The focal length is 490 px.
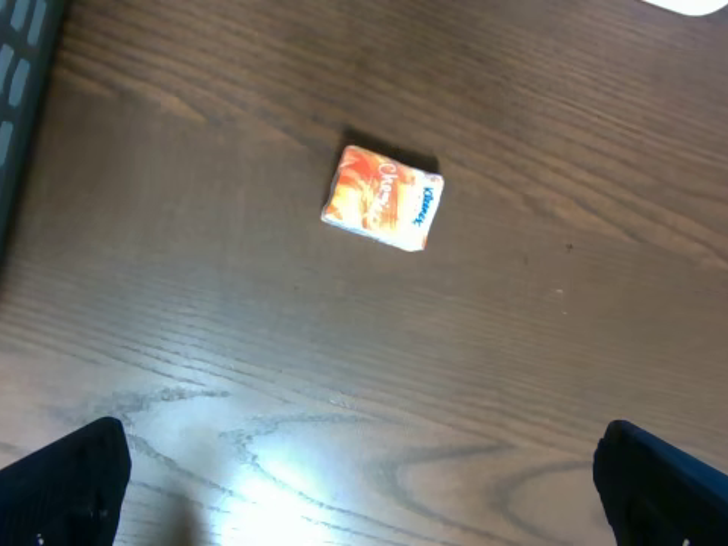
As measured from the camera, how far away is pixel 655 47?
39.4 centimetres

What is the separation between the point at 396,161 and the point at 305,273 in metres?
0.10

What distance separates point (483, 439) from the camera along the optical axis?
0.39 m

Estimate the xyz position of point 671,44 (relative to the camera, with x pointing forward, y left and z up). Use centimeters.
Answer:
(39.6, -24.7, 18.4)

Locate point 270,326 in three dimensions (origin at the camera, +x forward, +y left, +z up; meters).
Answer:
(0.359, 0.068, -0.039)

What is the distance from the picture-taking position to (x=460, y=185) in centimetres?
37.6

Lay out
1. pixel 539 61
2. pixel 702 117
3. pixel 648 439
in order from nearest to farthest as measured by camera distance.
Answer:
pixel 648 439 → pixel 539 61 → pixel 702 117

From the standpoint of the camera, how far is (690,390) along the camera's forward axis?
418mm

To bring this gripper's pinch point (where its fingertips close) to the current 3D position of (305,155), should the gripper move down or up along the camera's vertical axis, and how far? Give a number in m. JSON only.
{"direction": "up", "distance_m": 0.119}

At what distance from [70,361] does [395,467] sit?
24.9cm

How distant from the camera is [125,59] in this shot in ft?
1.09

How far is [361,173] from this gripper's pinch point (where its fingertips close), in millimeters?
257

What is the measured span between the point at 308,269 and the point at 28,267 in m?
0.19

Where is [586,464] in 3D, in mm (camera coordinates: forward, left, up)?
(406, -183, -159)

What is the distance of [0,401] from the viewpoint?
1.093ft

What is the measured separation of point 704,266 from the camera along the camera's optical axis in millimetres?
413

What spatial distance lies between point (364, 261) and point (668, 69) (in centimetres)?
29.2

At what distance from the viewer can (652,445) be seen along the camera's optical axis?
8.0cm

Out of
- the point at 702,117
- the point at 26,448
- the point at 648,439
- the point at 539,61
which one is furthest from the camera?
the point at 702,117

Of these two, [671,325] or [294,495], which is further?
[671,325]

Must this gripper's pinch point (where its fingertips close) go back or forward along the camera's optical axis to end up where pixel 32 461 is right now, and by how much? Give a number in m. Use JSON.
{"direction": "back", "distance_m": 0.021}

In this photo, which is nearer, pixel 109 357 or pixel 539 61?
pixel 109 357

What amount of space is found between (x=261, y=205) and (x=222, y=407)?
0.15 m

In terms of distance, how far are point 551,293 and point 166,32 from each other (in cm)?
34.3

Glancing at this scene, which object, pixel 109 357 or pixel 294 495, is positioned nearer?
pixel 109 357

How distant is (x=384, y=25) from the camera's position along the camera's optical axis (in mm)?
359

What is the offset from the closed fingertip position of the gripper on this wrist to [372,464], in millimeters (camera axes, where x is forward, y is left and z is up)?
(283, -8, -114)
